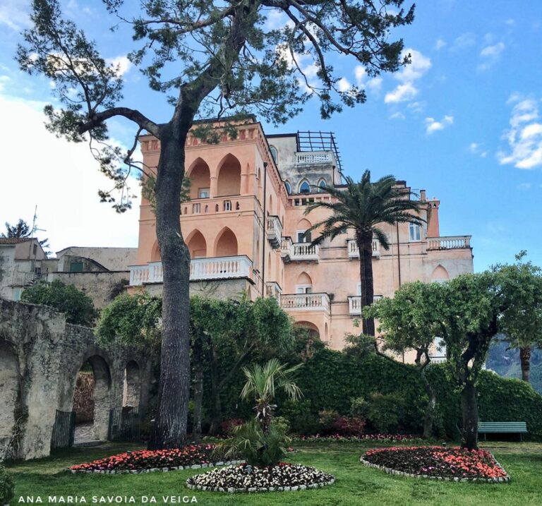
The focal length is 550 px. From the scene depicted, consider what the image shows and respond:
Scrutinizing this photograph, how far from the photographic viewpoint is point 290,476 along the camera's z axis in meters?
10.3

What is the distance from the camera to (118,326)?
61.2ft

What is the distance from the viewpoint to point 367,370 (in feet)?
73.4

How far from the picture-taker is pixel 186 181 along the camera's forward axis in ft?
66.6

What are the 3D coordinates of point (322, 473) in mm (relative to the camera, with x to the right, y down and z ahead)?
(1006, 4344, 10812)

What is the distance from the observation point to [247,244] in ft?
91.7

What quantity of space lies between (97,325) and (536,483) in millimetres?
13954

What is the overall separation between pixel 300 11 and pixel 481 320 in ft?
31.0

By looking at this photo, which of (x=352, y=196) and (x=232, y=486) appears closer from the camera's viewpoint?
(x=232, y=486)

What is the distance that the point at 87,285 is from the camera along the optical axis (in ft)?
114

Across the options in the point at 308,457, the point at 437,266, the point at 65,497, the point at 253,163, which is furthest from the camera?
the point at 437,266

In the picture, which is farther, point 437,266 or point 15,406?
point 437,266

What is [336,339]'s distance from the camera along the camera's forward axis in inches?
1339

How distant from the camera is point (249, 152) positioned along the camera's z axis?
97.3 ft

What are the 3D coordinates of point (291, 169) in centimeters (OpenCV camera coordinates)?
(155, -641, 4234)

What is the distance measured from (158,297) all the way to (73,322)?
42.1 ft

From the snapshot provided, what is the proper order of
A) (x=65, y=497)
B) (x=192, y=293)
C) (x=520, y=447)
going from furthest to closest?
(x=192, y=293)
(x=520, y=447)
(x=65, y=497)

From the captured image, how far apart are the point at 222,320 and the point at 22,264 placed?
27.7 metres

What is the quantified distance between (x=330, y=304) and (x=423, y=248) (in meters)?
7.21

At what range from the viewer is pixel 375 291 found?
3562 cm

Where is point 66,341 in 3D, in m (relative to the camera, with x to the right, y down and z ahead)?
(-6.80, 2.94, 18.30)

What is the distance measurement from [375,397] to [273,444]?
1110 cm

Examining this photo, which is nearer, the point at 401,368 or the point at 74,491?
the point at 74,491
